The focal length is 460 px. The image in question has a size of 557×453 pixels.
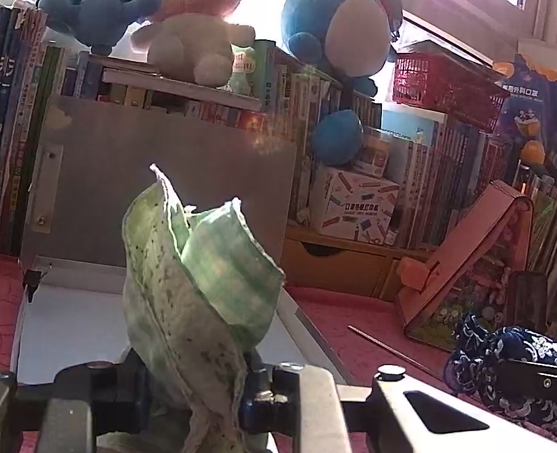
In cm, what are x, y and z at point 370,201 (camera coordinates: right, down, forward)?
(13.6, -3.6, 66.8)

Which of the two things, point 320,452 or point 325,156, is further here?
point 325,156

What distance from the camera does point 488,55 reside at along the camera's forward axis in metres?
0.877

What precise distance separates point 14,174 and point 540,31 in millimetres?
1118

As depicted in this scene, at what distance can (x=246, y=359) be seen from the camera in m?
0.115

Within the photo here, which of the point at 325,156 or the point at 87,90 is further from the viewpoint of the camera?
the point at 325,156

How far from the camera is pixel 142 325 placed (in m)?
0.116

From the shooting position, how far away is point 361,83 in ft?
2.285

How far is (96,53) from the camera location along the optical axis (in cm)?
51.7

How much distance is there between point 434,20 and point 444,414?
882 millimetres

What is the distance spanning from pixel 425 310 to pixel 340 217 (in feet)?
0.584

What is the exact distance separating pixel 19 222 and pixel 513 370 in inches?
19.96

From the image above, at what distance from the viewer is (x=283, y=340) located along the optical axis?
0.498 meters

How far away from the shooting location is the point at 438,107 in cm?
71.9

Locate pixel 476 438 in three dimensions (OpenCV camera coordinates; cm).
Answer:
(3.7, 3.7, 7.1)

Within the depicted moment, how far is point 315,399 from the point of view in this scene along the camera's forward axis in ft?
0.298

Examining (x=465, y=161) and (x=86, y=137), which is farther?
(x=465, y=161)
